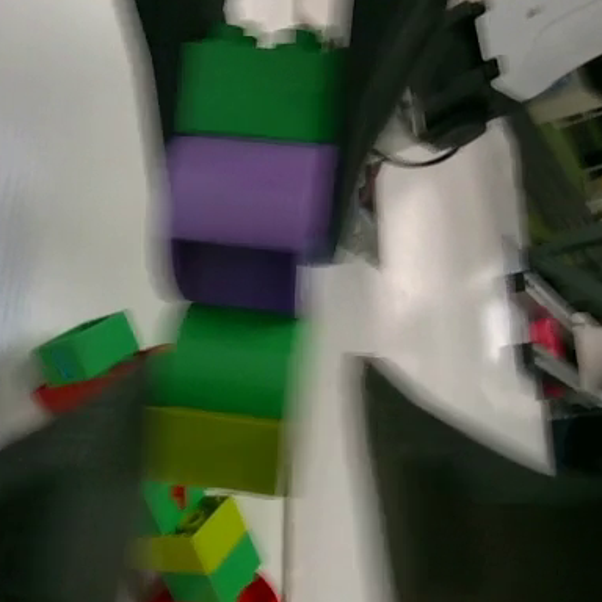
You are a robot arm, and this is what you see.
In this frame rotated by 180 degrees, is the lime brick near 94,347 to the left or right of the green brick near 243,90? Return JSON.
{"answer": "right"}

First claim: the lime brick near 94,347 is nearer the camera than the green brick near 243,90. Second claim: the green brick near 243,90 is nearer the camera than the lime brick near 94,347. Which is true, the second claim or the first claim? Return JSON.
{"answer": "the second claim"}

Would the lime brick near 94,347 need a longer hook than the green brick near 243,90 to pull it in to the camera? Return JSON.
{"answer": "yes"}

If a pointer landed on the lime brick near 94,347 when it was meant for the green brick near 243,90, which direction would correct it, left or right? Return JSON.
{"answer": "right"}

